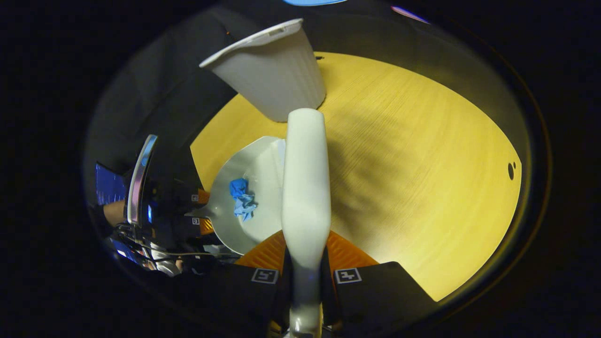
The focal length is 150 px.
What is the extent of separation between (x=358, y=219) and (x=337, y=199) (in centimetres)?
4.9

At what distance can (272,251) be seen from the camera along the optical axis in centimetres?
9.7

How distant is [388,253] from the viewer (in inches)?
6.80

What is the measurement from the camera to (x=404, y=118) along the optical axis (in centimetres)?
21.8

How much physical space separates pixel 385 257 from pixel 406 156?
187 millimetres

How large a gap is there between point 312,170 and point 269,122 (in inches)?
11.10

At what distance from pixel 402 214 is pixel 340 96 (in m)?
0.29

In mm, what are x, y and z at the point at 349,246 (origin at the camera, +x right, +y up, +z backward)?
(38, -66, -102)

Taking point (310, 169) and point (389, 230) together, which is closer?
point (310, 169)

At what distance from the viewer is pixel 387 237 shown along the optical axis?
0.599ft

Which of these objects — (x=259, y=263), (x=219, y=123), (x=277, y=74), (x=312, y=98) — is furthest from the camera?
(x=219, y=123)

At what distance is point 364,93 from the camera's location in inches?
10.60

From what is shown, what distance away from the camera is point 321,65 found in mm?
354

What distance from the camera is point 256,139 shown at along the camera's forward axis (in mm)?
343

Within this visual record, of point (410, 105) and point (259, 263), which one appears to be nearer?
point (259, 263)

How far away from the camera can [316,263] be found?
90 millimetres

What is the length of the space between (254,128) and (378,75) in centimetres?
36.5

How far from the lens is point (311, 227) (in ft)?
0.30

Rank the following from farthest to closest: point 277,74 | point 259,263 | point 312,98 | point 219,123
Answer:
point 219,123 → point 312,98 → point 277,74 → point 259,263

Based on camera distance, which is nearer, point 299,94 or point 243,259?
point 243,259

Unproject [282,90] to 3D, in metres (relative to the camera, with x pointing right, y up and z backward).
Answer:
(-0.032, 0.157, -0.216)

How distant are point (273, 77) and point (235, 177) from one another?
244mm

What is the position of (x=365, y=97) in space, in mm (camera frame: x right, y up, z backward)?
(138, 182, -264)
